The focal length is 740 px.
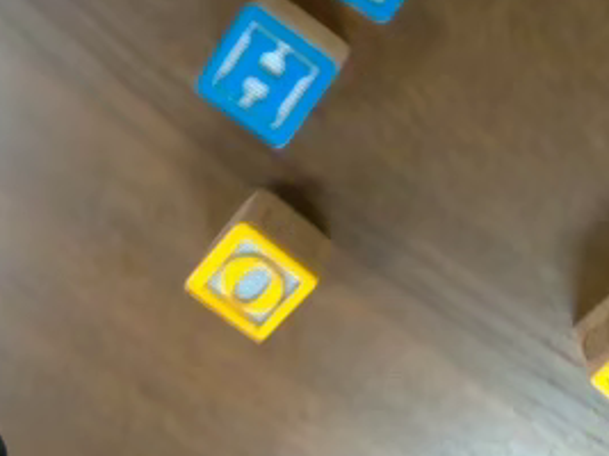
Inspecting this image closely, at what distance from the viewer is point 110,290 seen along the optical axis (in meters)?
0.276

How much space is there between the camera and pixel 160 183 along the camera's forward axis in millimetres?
255

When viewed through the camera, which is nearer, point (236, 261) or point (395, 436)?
point (236, 261)

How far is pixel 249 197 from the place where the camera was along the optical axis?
252mm

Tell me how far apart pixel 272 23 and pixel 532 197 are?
0.332 ft

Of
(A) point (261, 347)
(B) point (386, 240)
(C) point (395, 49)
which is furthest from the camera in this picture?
(A) point (261, 347)

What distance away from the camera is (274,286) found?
0.229m

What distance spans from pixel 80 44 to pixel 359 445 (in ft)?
0.574

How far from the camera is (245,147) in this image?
0.245 m

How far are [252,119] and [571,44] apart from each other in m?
0.098

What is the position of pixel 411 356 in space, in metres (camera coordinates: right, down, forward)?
(0.039, 0.046, 0.266)

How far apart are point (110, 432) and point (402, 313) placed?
0.421ft

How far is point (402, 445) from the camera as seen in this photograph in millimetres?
283

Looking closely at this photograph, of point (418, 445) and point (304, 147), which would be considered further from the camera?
point (418, 445)

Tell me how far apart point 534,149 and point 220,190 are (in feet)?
0.342

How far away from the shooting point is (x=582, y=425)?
26.7 cm

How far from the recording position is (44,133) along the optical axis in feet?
0.836

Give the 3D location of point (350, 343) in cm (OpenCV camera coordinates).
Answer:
(1.7, 4.1, 26.8)

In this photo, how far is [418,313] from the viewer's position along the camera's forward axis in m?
0.259

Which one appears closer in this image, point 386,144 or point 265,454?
point 386,144

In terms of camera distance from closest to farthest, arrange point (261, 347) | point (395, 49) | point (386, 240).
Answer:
point (395, 49)
point (386, 240)
point (261, 347)

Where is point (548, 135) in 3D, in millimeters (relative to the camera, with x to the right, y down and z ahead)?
(77, -29, 226)

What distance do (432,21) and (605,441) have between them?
0.166 meters
